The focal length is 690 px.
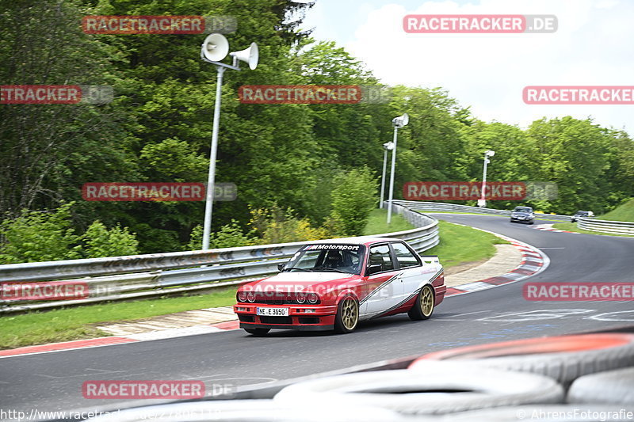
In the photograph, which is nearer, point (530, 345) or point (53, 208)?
point (530, 345)

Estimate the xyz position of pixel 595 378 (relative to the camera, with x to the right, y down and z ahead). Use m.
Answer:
(0.83, 0.50, 2.05)

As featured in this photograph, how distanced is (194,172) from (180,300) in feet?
63.7

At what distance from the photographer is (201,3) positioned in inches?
1416

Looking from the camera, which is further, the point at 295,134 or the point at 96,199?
the point at 295,134

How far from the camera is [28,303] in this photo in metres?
12.9

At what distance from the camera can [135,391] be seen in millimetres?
6875

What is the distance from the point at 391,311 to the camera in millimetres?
12086

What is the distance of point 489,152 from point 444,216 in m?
19.5

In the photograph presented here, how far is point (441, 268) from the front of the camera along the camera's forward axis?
542 inches

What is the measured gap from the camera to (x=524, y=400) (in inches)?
82.9

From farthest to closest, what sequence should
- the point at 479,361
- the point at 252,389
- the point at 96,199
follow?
the point at 96,199
the point at 252,389
the point at 479,361

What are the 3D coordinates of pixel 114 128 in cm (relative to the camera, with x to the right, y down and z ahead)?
(-853, -347, 2902)

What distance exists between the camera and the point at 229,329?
12.1m

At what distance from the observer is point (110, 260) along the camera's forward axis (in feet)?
47.4

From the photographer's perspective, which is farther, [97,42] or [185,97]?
[185,97]

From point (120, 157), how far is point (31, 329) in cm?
1949

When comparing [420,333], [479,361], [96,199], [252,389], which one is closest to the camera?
[479,361]

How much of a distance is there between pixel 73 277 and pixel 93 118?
51.2ft

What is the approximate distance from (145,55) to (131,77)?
2507mm

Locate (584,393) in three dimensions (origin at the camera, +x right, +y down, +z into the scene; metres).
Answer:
(0.78, 0.54, 2.02)

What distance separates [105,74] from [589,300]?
2088 centimetres

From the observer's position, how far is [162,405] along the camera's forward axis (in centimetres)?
306
